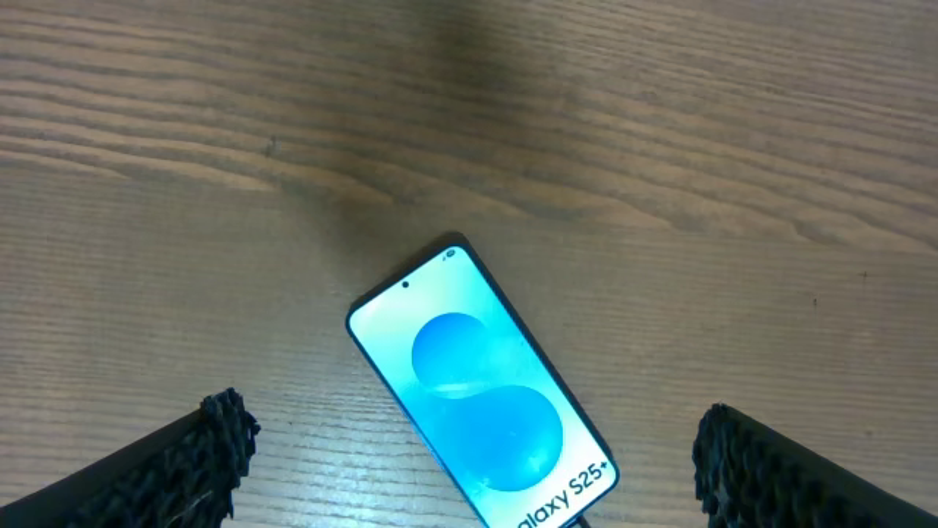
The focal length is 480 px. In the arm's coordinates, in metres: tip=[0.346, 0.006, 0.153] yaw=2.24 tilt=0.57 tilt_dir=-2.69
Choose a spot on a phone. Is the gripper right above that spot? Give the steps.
Phone: at (437, 330)
Where the gripper would land: (430, 358)
Gap right in the image ≈ 0.003 m
Gap up in the image ≈ 0.014 m
Image right, in the arm's axes = (cos(yaw), sin(yaw)) = (cos(2.24), sin(2.24)) = (-0.620, 0.784)
Image up, in the arm's axes = (-sin(yaw), cos(yaw)) = (-0.784, -0.620)
Move = gap right · image right + gap up · image up = 0.003 · (-0.620, 0.784) + 0.014 · (-0.784, -0.620) = (-0.013, -0.006) m
Goal = tip + move = (0.346, 0.006) + (-0.013, -0.006) = (0.333, 0.000) m
Distance to move = √((-0.013)² + (-0.006)²) = 0.014 m
Lined up (within 0.02 m)? 0.014 < 0.02, so yes
